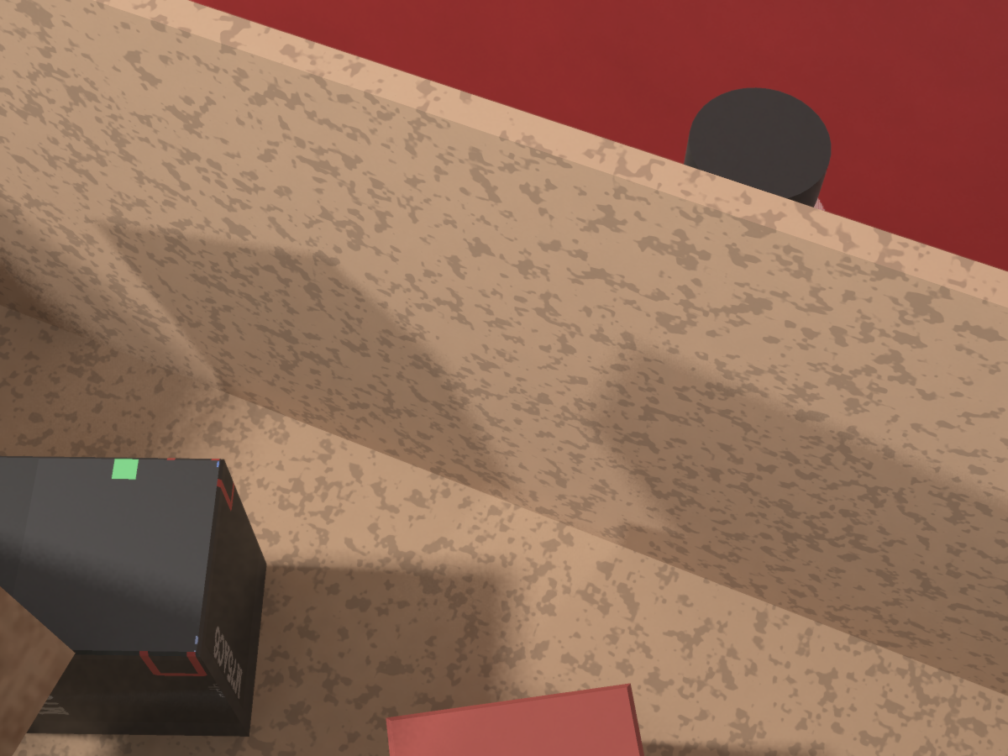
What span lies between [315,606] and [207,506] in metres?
0.073

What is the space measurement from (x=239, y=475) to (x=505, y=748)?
13.2 centimetres

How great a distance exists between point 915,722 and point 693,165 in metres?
0.173

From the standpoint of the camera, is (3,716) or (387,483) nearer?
(3,716)

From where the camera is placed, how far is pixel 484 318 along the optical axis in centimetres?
32.6

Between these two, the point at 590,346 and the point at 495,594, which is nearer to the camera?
the point at 590,346

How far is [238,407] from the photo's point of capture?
1.399 feet

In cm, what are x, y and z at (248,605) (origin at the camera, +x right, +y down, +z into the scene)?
(-6.7, 6.0, 37.5)

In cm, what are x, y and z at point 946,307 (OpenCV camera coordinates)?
(7.9, -1.3, 25.4)

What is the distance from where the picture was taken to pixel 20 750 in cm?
37.8

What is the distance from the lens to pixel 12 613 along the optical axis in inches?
11.33

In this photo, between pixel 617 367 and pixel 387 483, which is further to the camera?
pixel 387 483

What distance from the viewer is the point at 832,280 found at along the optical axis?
26.1cm

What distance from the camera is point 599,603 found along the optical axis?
0.397 meters

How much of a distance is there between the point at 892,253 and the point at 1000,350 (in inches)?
1.09

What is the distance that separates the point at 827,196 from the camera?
0.718 meters

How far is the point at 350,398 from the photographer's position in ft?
1.296
